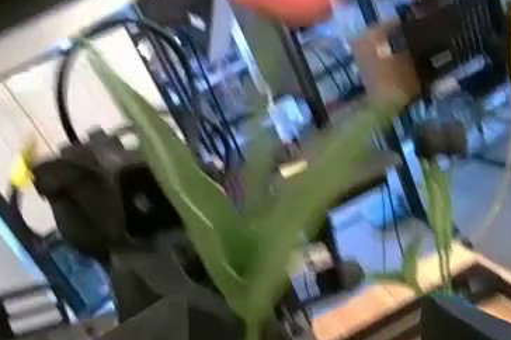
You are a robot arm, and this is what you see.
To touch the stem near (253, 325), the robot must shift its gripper 1.6 cm left, 3.2 cm down and 4.7 cm forward.
